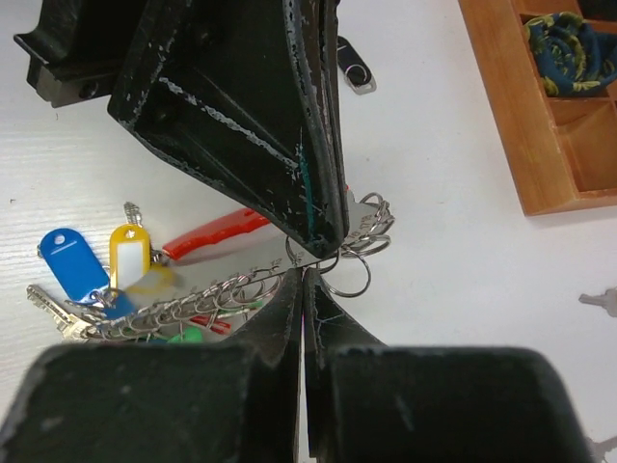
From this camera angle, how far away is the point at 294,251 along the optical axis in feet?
0.510

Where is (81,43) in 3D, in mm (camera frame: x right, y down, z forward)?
(-59, -49, 97)

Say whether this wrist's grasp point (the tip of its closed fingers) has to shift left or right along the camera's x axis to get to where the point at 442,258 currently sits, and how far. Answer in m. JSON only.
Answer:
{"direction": "right", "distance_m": 0.106}

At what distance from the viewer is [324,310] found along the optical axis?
9.9cm

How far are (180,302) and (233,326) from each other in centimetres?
3.7

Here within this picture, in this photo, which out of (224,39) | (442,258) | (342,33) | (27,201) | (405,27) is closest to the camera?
(224,39)

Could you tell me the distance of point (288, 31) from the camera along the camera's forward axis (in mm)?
91

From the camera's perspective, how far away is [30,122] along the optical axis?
8.80 inches

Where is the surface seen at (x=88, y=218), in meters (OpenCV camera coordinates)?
(-0.130, -0.008, 0.221)

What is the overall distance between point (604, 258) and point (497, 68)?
205 mm

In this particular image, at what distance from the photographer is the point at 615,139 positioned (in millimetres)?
334

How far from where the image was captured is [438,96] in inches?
13.10

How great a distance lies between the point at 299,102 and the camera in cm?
10.4

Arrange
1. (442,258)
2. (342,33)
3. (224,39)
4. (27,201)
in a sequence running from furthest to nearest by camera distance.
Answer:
(342,33), (442,258), (27,201), (224,39)

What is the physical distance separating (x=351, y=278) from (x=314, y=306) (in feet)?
0.544

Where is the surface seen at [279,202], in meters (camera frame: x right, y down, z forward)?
(-0.010, -0.010, 0.128)

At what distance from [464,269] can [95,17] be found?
11.11 inches

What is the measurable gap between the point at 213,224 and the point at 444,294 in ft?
0.587

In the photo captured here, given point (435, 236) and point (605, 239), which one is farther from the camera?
point (605, 239)

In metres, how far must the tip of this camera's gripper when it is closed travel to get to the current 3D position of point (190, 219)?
0.119

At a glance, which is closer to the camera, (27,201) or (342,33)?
(27,201)

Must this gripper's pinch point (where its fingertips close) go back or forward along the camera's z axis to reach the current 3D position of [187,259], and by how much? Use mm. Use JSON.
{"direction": "forward", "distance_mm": 83}

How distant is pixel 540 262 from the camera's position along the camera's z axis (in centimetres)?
32.5

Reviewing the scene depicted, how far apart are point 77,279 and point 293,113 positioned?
17.1 centimetres

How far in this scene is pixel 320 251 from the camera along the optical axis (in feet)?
0.439

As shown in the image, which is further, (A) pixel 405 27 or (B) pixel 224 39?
(A) pixel 405 27

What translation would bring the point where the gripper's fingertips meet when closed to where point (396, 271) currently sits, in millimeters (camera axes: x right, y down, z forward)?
(67, 12, 128)
